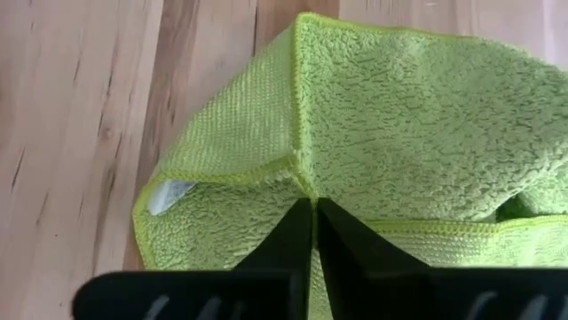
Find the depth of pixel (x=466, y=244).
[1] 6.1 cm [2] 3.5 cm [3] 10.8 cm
[3] 10.8 cm
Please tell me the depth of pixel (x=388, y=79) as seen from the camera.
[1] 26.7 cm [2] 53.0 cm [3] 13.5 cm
[3] 13.5 cm
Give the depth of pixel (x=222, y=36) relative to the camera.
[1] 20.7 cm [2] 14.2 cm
[2] 14.2 cm
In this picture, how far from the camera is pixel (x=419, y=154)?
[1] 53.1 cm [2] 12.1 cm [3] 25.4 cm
[2] 12.1 cm
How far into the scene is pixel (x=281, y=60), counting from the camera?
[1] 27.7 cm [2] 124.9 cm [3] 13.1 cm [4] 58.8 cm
[3] 13.1 cm
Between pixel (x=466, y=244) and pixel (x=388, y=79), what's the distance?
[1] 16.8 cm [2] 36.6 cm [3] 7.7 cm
[3] 7.7 cm
